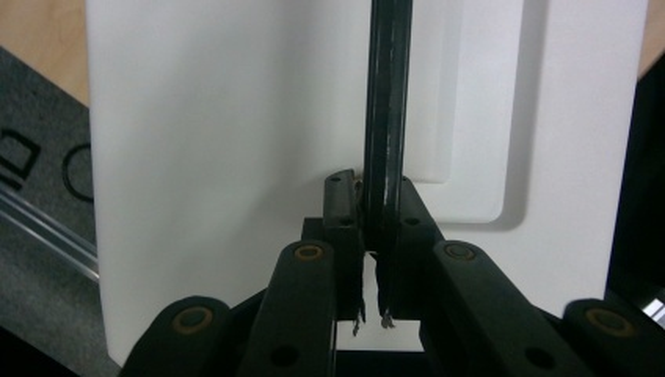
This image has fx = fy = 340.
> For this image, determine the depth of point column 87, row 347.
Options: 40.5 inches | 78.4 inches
40.5 inches
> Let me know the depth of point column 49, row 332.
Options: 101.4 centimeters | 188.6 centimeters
101.4 centimeters
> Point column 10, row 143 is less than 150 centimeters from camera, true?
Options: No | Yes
Yes
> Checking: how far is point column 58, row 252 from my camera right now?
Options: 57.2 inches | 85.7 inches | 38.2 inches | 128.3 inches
38.2 inches
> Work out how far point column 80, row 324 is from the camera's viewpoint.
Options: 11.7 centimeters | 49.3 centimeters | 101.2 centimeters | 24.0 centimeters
101.2 centimeters
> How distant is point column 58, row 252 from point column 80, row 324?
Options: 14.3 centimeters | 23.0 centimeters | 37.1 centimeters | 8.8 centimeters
23.0 centimeters
